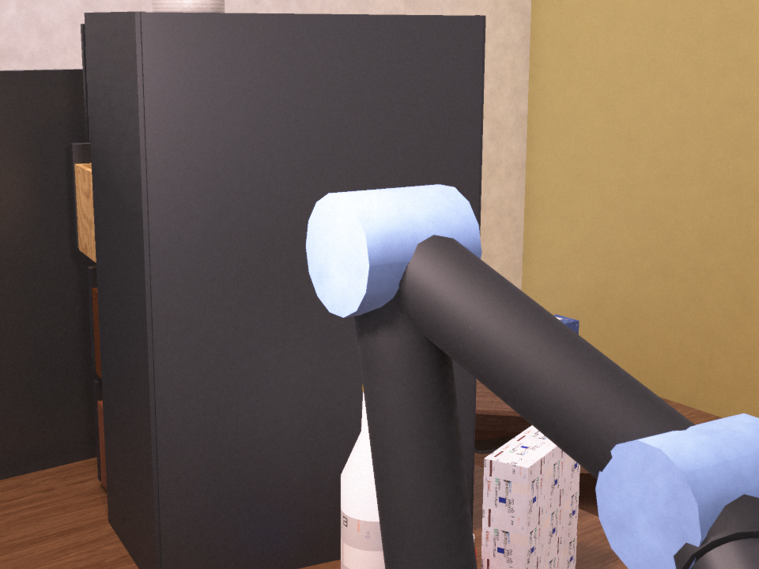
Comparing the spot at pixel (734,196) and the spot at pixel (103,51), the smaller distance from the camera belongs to the spot at pixel (103,51).
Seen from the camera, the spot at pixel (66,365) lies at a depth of 1.81 metres.
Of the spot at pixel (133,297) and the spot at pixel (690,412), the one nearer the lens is the spot at pixel (133,297).
